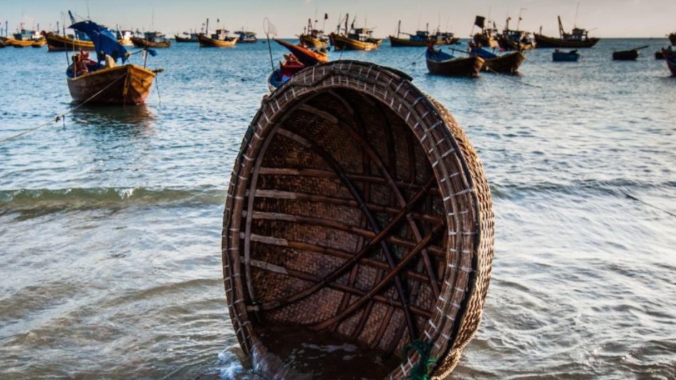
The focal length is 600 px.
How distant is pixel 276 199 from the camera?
4.16 meters

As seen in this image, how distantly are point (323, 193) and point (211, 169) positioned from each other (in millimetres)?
6917

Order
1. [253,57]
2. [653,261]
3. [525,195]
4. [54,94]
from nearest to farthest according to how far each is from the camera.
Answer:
[653,261], [525,195], [54,94], [253,57]

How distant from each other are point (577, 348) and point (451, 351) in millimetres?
2041

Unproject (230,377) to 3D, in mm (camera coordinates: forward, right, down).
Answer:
(3814, -697, 1212)

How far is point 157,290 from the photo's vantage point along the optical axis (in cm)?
530

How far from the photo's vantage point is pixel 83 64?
763 inches

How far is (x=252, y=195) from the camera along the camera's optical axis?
392 cm

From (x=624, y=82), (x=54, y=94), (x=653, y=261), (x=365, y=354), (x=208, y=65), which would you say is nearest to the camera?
(x=365, y=354)

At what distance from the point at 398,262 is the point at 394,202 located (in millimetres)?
428

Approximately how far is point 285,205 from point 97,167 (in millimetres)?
7919

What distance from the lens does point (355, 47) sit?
63.0 metres

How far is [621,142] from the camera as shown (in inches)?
562

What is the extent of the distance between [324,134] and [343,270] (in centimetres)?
93

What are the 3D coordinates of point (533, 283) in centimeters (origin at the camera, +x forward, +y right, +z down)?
(559, 176, 85)

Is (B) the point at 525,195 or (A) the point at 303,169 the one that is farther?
(B) the point at 525,195

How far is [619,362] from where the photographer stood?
13.7 ft

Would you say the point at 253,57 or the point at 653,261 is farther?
the point at 253,57

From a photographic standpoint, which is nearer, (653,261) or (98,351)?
(98,351)

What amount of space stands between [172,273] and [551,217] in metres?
4.90

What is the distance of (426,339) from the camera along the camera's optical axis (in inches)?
110

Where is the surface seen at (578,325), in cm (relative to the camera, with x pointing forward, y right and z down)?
(477, 184, 105)

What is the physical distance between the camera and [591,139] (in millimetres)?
14616
